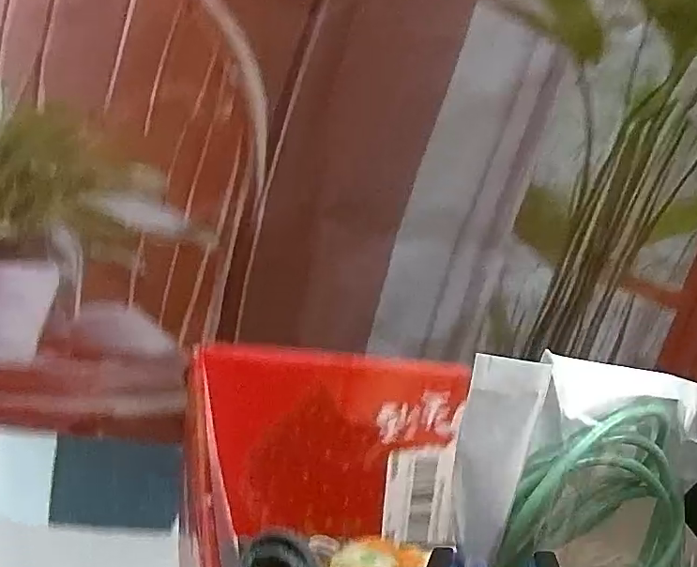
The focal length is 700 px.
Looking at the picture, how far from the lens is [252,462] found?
0.325 metres

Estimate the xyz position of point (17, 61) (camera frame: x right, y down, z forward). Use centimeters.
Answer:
(-23.0, -15.6, 42.5)

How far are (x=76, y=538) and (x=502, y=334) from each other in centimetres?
38.2

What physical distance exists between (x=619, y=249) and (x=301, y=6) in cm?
32.6

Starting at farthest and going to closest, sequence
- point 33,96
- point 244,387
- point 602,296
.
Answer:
point 602,296
point 33,96
point 244,387

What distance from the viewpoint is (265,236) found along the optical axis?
0.515 m

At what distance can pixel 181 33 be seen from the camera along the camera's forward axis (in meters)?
0.440

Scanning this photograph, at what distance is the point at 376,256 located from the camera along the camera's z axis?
538 mm

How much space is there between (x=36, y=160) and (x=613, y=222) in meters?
0.450

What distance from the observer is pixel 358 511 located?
34.7cm

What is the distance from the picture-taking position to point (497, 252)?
55.2cm

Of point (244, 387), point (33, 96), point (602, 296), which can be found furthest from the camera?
point (602, 296)

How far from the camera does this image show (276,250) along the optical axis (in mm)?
521

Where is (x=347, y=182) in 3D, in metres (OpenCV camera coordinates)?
(-0.002, -0.073, 0.508)

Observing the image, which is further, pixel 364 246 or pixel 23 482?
pixel 364 246

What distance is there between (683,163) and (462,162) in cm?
19.2

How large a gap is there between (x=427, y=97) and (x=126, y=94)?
0.209 meters

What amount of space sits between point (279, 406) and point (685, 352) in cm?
46.6

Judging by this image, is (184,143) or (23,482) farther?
(184,143)

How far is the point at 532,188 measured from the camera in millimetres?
532

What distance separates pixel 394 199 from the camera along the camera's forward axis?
20.49 inches

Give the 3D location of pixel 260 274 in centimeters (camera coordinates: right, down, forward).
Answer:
(-6.6, -0.8, 52.7)
